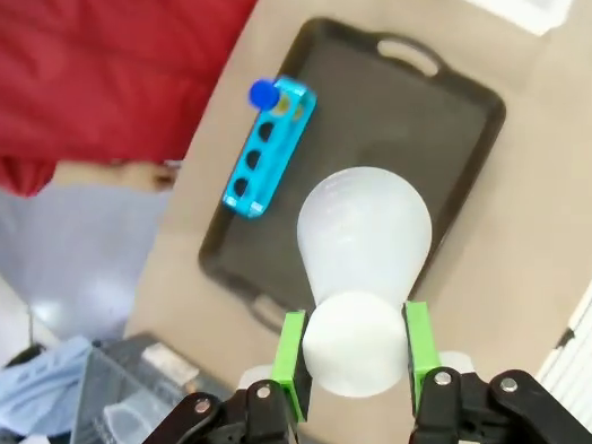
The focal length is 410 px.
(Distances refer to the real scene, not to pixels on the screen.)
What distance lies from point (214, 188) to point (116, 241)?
1413 millimetres

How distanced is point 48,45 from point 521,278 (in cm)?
63.9

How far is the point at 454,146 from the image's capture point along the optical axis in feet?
1.58

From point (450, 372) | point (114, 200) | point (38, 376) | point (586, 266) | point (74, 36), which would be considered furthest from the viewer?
point (114, 200)

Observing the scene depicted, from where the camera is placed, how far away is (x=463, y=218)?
49.0cm

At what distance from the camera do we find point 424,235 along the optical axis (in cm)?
21.4

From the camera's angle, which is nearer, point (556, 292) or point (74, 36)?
point (74, 36)

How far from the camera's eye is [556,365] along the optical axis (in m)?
0.58

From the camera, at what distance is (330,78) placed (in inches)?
20.47

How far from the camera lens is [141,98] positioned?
0.53 m

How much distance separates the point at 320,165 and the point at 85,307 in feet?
6.07

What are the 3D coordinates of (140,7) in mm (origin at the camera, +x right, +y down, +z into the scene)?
(-196, -264, 435)

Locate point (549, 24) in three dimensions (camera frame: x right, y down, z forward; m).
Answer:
(0.296, -0.235, 0.378)

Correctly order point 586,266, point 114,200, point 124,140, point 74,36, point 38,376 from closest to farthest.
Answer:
1. point 74,36
2. point 586,266
3. point 124,140
4. point 38,376
5. point 114,200

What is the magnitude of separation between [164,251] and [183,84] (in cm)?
25.8

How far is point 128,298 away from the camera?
70.87 inches

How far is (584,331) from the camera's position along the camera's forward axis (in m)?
0.56

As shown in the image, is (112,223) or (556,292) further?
(112,223)

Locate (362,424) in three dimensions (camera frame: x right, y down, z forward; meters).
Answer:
(0.095, 0.300, 0.553)

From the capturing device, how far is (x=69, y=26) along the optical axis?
37.7 cm

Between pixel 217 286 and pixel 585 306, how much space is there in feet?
1.98

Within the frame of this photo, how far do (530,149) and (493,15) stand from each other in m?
0.19

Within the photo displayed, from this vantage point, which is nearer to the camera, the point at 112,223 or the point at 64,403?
the point at 64,403
